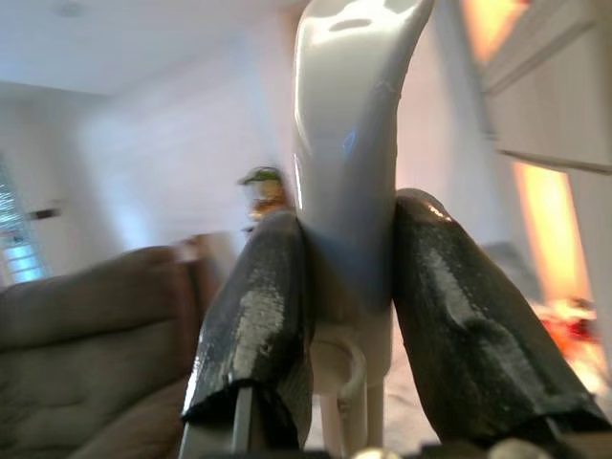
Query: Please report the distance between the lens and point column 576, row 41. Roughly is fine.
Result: approx. 97 centimetres
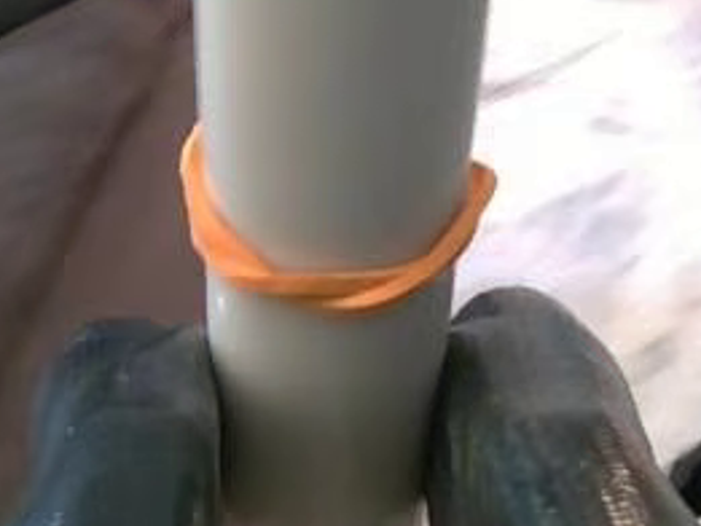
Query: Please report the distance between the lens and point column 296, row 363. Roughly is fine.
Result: approx. 8 centimetres
